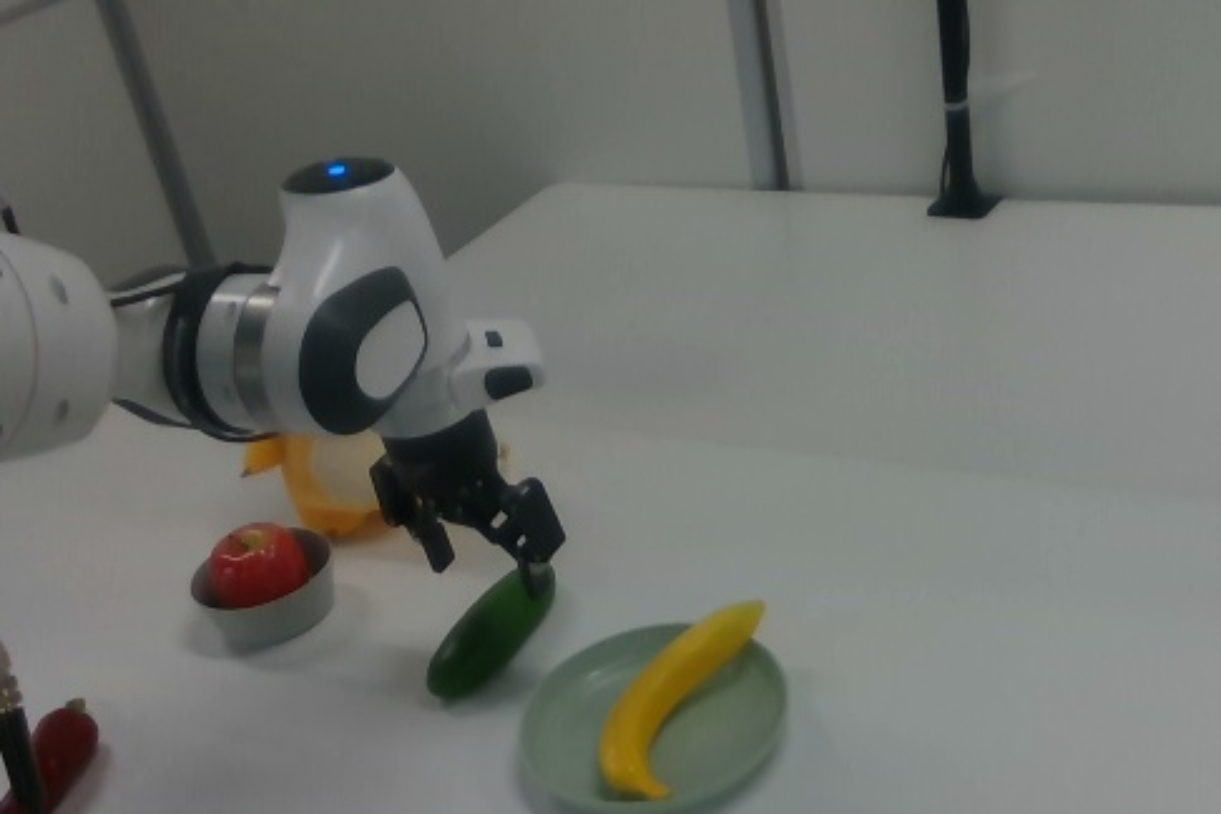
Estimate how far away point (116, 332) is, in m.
0.725
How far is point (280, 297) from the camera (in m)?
0.895
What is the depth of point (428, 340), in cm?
99.0
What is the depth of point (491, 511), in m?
1.089
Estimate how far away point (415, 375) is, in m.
0.995
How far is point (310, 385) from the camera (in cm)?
88.7
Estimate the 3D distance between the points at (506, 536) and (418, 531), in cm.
8.9
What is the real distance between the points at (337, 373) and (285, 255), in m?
0.084
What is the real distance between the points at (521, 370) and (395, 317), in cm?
12.5
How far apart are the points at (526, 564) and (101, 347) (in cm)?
43.7
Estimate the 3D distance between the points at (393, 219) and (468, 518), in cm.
24.0
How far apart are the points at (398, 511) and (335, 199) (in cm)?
29.8
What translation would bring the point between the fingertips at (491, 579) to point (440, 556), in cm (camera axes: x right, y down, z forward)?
-4.0, -1.7, 1.0
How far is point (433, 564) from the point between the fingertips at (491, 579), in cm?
4.7
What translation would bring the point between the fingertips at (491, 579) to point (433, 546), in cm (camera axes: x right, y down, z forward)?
-4.4, -2.5, 0.0
